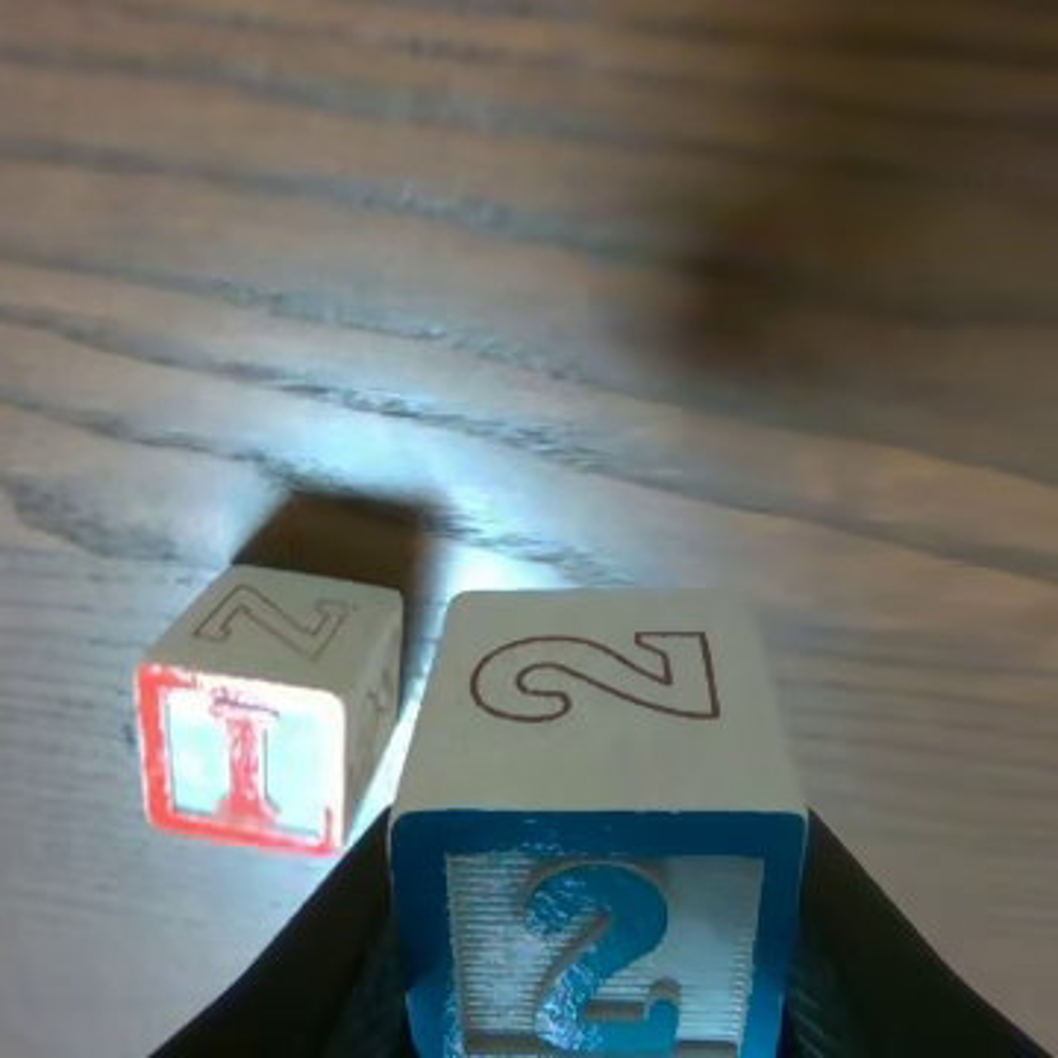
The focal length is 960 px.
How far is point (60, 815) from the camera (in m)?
0.182
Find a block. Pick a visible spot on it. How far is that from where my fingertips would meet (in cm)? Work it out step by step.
Where the fingertips would meet: pixel (577, 875), depth: about 9.5 cm
Block: pixel (598, 809), depth: about 6.7 cm
Ahead = object depth - fingertip depth = 6.7 - 9.5 = -2.8 cm
Right of the fingertips: about 0.2 cm
Down from the fingertips: about -1.5 cm
Distance = sqrt(ahead^2 + right^2 + down^2) = sqrt((-2.8)^2 + 0.2^2 + (-1.5)^2) = 3.2 cm
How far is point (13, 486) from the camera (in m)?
0.153
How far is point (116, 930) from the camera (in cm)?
19.3
